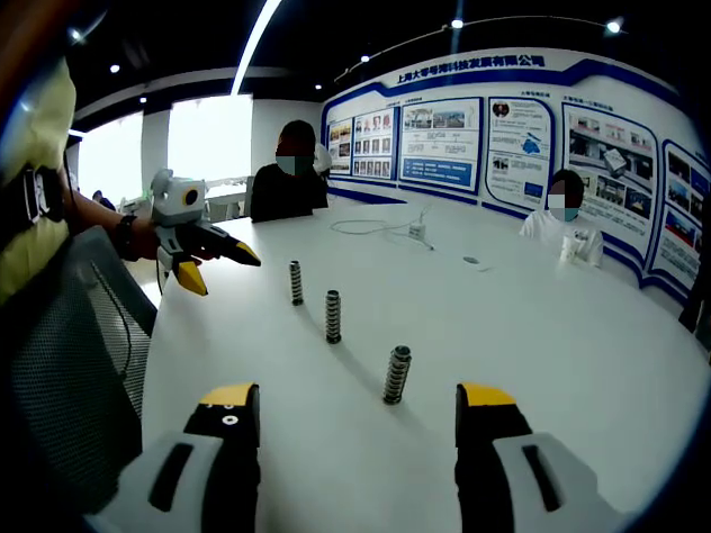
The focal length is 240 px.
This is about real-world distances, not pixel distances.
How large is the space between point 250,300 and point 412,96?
3.16 metres

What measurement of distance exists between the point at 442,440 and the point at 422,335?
0.13m

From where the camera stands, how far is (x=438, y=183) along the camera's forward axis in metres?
2.50

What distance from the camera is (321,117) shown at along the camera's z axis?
4419 millimetres

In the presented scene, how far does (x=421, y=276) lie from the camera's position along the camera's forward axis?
40.4cm

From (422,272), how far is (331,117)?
15.591 ft

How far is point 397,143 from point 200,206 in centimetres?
309.9

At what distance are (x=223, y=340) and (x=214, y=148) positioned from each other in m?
4.63

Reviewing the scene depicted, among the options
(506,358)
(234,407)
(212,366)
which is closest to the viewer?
(234,407)

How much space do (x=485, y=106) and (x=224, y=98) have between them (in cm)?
433.2

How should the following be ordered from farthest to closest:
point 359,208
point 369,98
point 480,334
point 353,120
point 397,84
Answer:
point 353,120 → point 369,98 → point 397,84 → point 359,208 → point 480,334

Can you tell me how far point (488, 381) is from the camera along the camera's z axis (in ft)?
0.61

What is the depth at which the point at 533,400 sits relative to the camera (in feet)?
0.50

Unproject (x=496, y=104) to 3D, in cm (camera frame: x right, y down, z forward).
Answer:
(133.5, -157.6, 155.8)

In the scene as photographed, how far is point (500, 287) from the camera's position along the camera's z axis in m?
0.37

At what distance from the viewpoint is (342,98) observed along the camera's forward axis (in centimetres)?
360.3

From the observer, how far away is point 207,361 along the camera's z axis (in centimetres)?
19.5

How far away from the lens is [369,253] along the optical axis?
500mm

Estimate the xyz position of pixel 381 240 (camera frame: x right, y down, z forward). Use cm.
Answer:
(6.6, -6.7, 59.1)

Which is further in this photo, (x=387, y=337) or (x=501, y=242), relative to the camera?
(x=501, y=242)

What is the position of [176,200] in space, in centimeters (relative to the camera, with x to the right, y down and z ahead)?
(-23.4, -8.8, 23.5)

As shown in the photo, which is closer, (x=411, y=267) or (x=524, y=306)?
(x=524, y=306)

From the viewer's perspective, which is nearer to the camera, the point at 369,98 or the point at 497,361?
the point at 497,361
